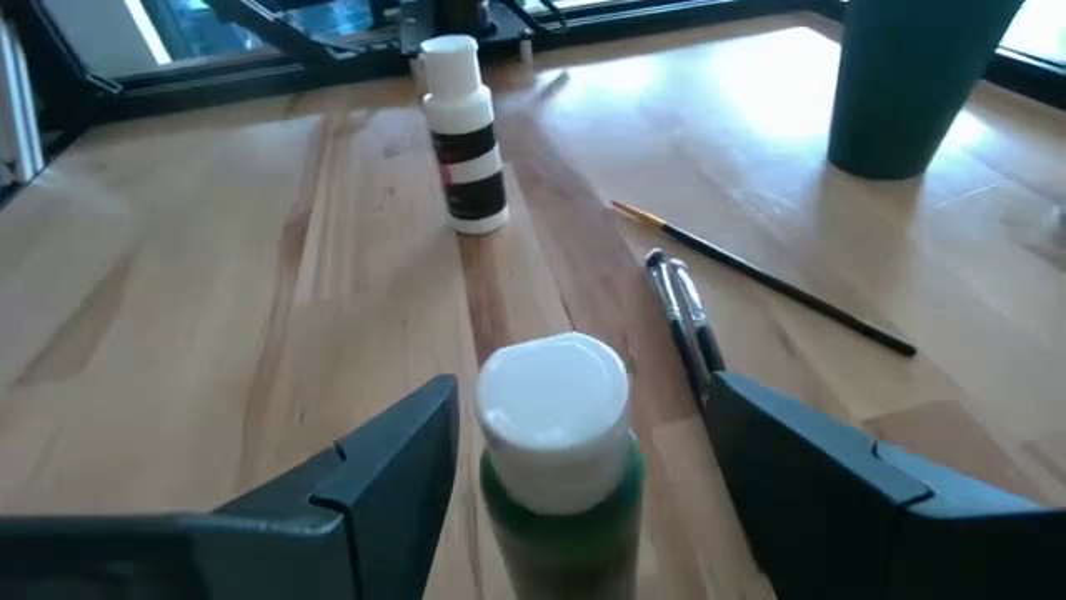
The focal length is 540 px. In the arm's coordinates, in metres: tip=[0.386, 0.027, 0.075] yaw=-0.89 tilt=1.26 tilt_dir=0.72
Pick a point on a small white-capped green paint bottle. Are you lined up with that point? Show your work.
Small white-capped green paint bottle: pixel (558, 437)
Spot straight below the gripper: (595, 390)
Gap right in the picture: about -0.006 m
Gap up in the picture: about -0.021 m
Picture right, in the arm's axes = (cos(yaw), sin(yaw)) = (cos(-0.89), sin(-0.89)) = (0.629, -0.777)
Picture up, in the arm's axes = (-sin(yaw), cos(yaw)) = (0.777, 0.629)
Move = gap right * picture right + gap up * picture up = -0.006 * (0.629, -0.777) + (-0.021) * (0.777, 0.629) = (-0.020, -0.009) m
Goal = tip + move = (0.386, 0.027) + (-0.020, -0.009) = (0.366, 0.018) m
Length of the move = sqrt((-0.020)^2 + (-0.009)^2) = 0.022 m
Lined up (within 0.02 m)? 0.022 >= 0.02, so no
